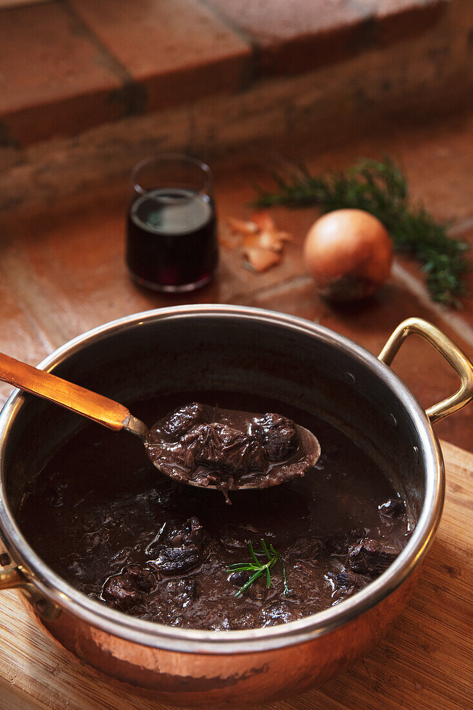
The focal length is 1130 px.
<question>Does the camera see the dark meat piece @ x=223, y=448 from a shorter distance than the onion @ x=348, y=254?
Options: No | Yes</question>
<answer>Yes</answer>
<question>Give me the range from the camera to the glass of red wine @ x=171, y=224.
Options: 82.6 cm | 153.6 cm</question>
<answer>82.6 cm</answer>
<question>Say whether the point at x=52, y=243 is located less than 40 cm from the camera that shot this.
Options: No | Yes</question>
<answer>No</answer>
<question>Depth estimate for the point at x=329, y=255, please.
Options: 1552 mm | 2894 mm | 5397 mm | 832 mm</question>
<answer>832 mm</answer>
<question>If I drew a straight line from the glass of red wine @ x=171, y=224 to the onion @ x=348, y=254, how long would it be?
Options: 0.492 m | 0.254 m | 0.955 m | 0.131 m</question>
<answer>0.131 m</answer>
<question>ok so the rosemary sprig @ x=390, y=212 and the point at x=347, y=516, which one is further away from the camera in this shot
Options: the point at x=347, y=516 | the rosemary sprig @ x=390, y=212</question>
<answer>the rosemary sprig @ x=390, y=212</answer>
